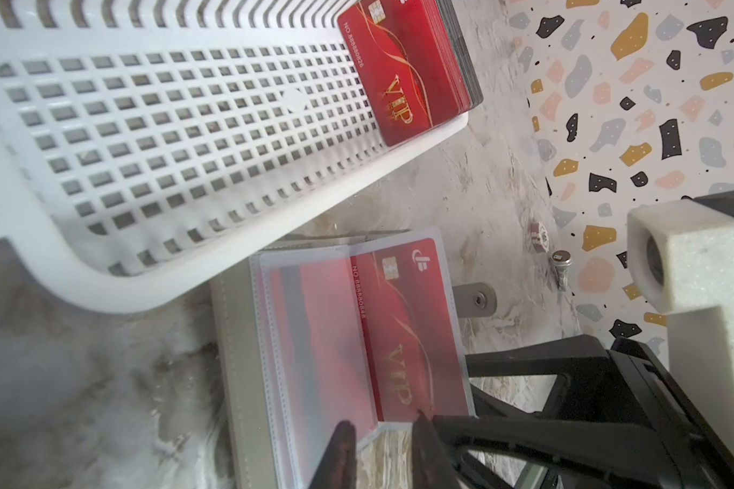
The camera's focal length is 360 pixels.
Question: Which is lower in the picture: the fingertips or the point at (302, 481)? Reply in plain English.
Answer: In the picture, the point at (302, 481) appears lower than the fingertips.

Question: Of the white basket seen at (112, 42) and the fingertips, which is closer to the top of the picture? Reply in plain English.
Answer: The white basket seen at (112, 42) is closer to the top edge than the fingertips.

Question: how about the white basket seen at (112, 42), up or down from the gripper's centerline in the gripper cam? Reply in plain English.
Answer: Go up to aim at the white basket seen at (112, 42).

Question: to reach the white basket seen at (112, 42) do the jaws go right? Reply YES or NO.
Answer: NO

